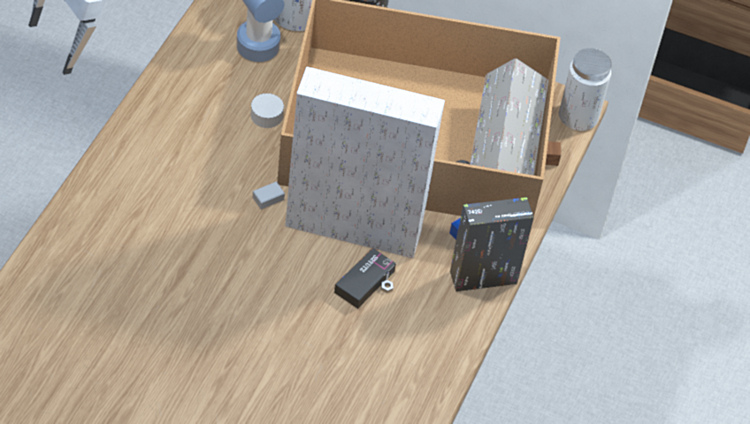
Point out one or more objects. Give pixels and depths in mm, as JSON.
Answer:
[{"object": "cap", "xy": [267, 110], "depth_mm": 3092}, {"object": "box", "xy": [510, 118], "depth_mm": 3018}]

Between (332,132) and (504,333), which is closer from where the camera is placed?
(332,132)

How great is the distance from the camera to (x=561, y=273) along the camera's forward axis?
3.965 metres

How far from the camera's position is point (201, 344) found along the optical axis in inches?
111.70

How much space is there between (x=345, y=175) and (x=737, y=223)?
1471 millimetres

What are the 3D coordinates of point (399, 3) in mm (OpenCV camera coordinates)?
(47, -403, 3768)

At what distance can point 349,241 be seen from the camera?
2.973 metres

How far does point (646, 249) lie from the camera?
402.3 cm

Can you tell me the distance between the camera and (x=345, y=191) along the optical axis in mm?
2884

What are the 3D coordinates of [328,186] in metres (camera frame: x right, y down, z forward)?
(-0.069, -0.037, 2.885)

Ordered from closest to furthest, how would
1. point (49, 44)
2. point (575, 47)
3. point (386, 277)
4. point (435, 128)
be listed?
point (435, 128), point (386, 277), point (575, 47), point (49, 44)

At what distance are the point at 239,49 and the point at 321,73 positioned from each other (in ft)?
1.463

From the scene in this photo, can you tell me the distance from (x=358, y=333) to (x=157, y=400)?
315 mm

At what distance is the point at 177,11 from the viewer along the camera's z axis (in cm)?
431.8

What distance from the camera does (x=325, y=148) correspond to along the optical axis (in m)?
2.821

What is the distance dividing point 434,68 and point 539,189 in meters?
0.361

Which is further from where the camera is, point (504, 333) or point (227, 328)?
point (504, 333)

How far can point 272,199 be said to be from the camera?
117.94 inches
